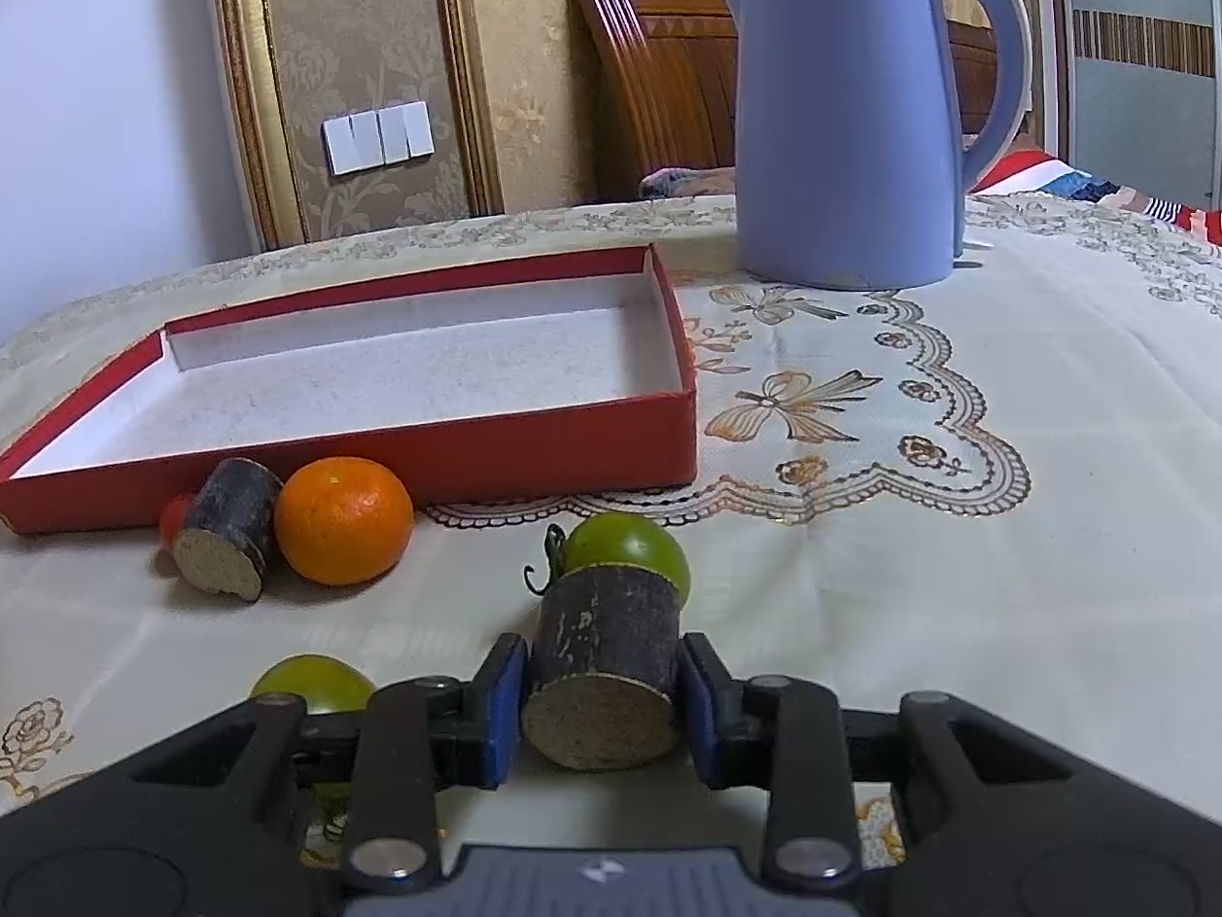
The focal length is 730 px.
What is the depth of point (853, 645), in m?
0.17
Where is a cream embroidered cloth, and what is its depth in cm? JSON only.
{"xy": [1088, 486], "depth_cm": 21.1}
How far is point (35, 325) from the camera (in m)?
0.71
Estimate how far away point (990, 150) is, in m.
0.39
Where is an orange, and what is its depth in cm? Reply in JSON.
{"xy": [342, 512], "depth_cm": 20.4}
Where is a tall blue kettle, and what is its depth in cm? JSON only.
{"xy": [855, 175], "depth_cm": 38.0}
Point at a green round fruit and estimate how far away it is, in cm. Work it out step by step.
Position in the image: (618, 535)
Edges: (568, 534), (688, 568)
Span in the image = sqrt((688 - 568)^2 + (568 - 534)^2) = 125 px
Physical span: about 2.9 cm
Depth = focal length * physical span / span in the image = 730 * 2.9 / 125 = 16.9 cm
